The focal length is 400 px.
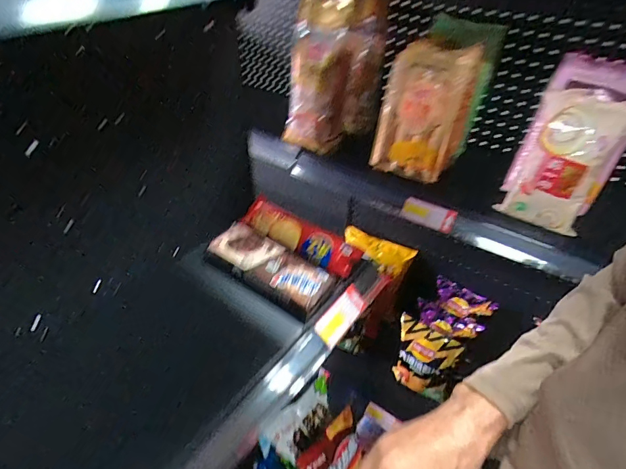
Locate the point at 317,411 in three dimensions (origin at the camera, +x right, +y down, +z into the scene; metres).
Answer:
(0.011, 0.390, 0.875)

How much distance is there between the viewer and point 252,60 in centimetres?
105.4

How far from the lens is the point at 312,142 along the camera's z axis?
0.801 metres

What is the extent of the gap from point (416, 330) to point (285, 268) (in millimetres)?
543

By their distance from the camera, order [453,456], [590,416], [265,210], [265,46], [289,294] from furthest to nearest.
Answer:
[265,46]
[265,210]
[289,294]
[453,456]
[590,416]

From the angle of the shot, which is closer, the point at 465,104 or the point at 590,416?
the point at 590,416

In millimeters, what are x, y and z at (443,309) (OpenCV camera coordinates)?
(339, 196, 1034)

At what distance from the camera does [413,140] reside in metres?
0.711

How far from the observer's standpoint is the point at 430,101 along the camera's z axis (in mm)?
665

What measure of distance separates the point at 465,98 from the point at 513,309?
0.596m

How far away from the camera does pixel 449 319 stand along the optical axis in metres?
0.998

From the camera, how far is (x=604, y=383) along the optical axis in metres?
0.261

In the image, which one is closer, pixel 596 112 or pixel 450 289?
pixel 596 112

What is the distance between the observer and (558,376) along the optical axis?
30.3 cm

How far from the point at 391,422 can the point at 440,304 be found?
0.328 metres

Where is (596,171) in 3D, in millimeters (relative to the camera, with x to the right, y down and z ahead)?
(412, -92, 577)

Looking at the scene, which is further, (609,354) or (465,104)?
(465,104)

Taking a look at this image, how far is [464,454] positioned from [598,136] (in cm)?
47.6

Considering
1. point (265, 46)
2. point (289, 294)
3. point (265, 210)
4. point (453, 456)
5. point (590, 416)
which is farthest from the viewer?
point (265, 46)

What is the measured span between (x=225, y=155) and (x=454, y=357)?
700mm

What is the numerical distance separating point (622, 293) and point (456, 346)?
2.060 feet

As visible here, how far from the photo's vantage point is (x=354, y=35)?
0.727 meters

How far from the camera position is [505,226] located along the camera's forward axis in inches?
25.82
